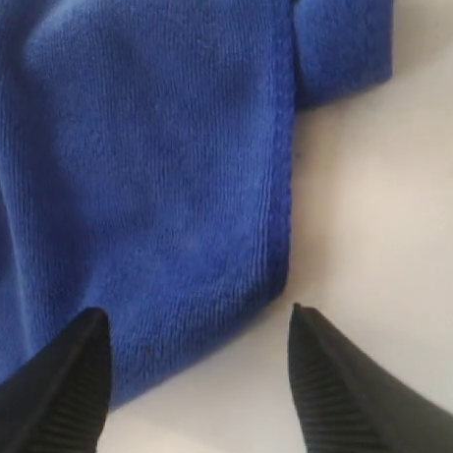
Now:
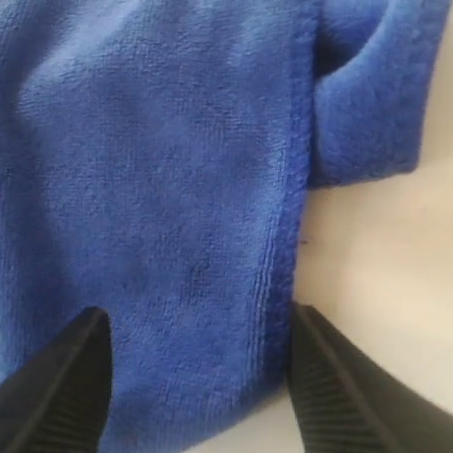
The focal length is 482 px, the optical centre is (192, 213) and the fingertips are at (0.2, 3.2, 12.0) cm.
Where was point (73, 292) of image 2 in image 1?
[88, 233]
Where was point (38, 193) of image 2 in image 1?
[49, 142]
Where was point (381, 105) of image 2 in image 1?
[352, 12]
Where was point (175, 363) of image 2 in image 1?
[183, 281]
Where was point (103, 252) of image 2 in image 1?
[112, 191]
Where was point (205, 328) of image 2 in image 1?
[210, 248]
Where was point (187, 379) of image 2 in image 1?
[195, 292]
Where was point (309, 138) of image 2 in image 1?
[291, 57]
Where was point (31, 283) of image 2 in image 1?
[50, 228]
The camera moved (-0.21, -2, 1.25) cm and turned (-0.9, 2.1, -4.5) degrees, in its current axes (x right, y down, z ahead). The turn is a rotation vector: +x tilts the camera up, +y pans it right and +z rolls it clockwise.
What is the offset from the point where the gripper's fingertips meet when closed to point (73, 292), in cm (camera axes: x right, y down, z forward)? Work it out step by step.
Match in image 1: (88, 233)
Lens distortion: small
Corrected for the turn = (88, 233) rotated by (0.9, -2.1, 4.5) degrees = (68, 217)
Disparity in y = 217 − 292 = -75 px
Pixels from centre = 217 − 213 = 4 px
Depth = (focal length × move down − pixels from centre × move ahead) / disparity = (482 × (-2) − 4 × 1.25) / (-75) = (-964 − 5) / (-75) = -969 / (-75) = 12.9 cm
Right of the camera = (x − centre x) × depth / focal length = (73 − 192) × 12.9 / 482 = -3.2 cm
Down from the camera = (y − centre y) × depth / focal length = (292 − 213) × 12.9 / 482 = 2.1 cm
From the fingertips = (right, down, depth) − fingertips = (-3.2, 2.1, 12.9) − (0.2, 3.2, 12.0) = (-3.4, -1.1, 0.9) cm
Is that point where the fingertips would close? maybe
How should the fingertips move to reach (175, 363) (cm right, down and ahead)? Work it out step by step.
Match in image 1: (183, 281)
Lens distortion: small
Corrected for the turn = (183, 281) rotated by (0.9, -2.1, 4.5) degrees = (160, 272)
Disparity in y = 272 − 363 = -91 px
Pixels from centre = 272 − 213 = 59 px
Depth = (focal length × move down − pixels from centre × move ahead) / disparity = (482 × (-2) − 59 × 1.25) / (-91) = (-964 − 73.75) / (-91) = -1037.75 / (-91) = 11.4 cm
Right of the camera = (x − centre x) × depth / focal length = (175 − 192) × 11.4 / 482 = -0.4 cm
Down from the camera = (y − centre y) × depth / focal length = (363 − 213) × 11.4 / 482 = 3.5 cm
From the fingertips = (right, down, depth) − fingertips = (-0.4, 3.5, 11.4) − (0.2, 3.2, 12.0) = (-0.6, 0.3, -0.6) cm
Is that point where the fingertips would close? yes
